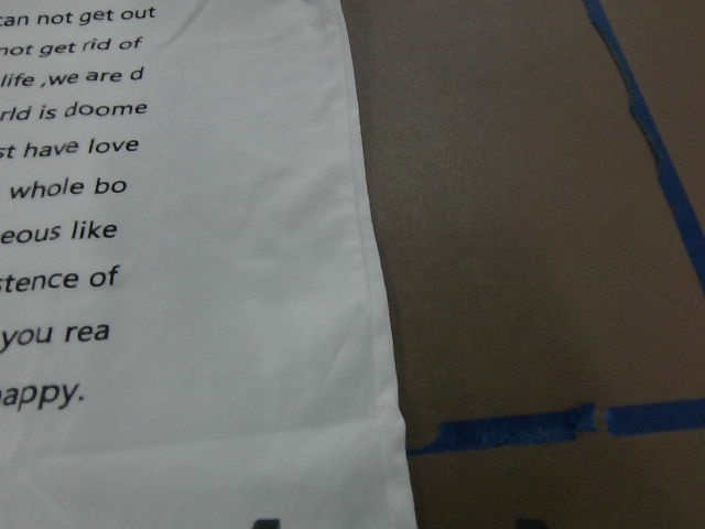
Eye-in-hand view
Input: Quick one: the surface at (281, 136) nearer the lens than the surface at (301, 285)? (Y/N)
Output: N.
Input: Quick one: the surface at (520, 505) nearer the lens than the surface at (494, 218)? (Y/N)
Output: Y.
Input: How far does the camera sit from the surface at (509, 482)? I need it in millimeters.
Output: 171
Input: how far away is the surface at (494, 218) from the surface at (194, 386)
I need it in millimeters.
Output: 138
Input: How much distance separates the camera from the surface at (321, 324)? I need it in millimeters.
Output: 194
Input: Quick check: how far is the surface at (301, 285) from the surface at (321, 324)? I need it in millimeters.
Output: 18
